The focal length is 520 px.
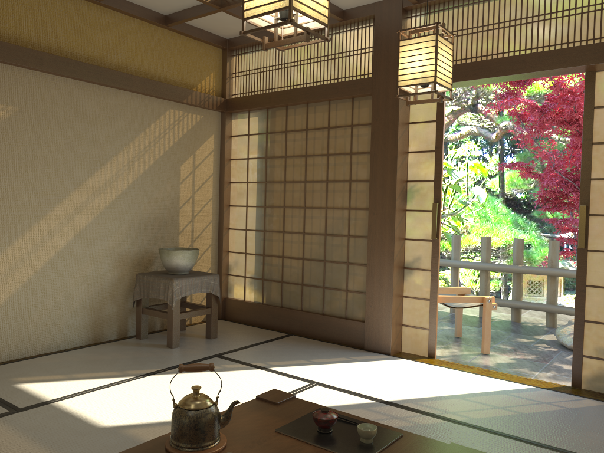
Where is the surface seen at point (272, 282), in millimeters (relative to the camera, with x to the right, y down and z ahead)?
(-303, 567, 5320)

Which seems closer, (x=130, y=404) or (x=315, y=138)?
(x=130, y=404)

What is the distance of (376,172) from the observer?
4479 millimetres

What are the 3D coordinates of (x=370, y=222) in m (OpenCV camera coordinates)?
(0.59, -0.03, 4.51)

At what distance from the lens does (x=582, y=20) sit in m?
3.60

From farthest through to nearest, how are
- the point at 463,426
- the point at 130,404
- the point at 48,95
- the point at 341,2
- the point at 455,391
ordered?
the point at 341,2 > the point at 48,95 > the point at 455,391 > the point at 130,404 > the point at 463,426

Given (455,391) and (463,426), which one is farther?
(455,391)

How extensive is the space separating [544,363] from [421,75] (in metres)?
3.23

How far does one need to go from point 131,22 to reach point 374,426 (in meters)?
4.17

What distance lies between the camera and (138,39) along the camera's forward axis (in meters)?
4.78

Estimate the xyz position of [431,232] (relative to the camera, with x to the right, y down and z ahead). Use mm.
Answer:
(1088, 52, 4394)

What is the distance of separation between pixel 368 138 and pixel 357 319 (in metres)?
1.62

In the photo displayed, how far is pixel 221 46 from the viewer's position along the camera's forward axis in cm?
551

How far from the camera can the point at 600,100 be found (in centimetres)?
363

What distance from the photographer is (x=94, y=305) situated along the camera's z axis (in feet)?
14.9

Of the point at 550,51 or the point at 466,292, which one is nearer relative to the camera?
the point at 550,51

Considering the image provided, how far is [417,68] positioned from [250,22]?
1140mm

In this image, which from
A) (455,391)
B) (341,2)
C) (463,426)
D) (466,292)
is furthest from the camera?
(466,292)

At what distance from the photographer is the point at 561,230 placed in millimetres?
6629

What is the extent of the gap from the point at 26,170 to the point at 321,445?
3.29 meters

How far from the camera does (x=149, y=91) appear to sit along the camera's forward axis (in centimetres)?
481

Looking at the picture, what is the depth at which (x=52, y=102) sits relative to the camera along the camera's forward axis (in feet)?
13.7

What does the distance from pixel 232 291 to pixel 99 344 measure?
1.56m
